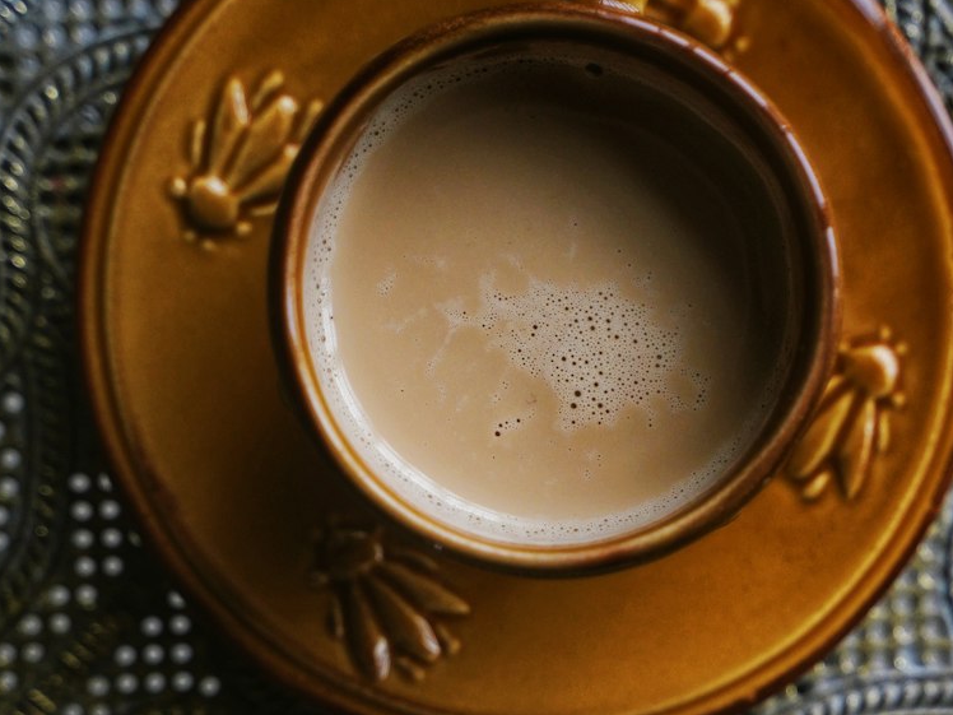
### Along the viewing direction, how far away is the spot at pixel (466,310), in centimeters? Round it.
It's 39 centimeters away.

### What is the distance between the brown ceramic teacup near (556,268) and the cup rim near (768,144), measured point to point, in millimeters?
I'd say 42 millimeters.

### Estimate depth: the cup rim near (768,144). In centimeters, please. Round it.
Approximately 37 centimeters.

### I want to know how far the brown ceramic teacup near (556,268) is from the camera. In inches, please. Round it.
Close to 15 inches.

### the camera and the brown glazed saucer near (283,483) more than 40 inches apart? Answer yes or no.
no

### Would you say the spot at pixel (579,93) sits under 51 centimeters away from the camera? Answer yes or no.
yes

